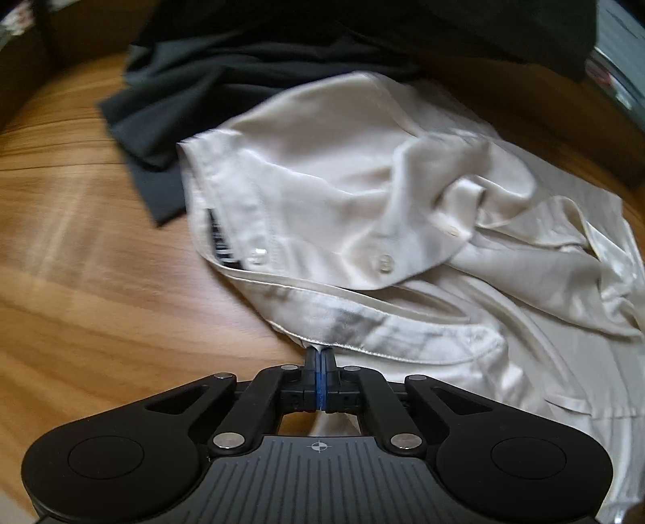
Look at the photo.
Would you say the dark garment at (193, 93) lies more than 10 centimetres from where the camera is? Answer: yes
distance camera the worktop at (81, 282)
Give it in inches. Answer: Maybe 5.7 inches.
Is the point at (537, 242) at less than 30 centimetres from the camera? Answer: yes
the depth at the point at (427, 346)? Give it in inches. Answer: Depth: 5.9 inches.
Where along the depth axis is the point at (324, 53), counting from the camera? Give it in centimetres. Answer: That's 23.8 centimetres.
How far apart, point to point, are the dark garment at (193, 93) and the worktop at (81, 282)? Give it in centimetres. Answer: ~17.4 centimetres
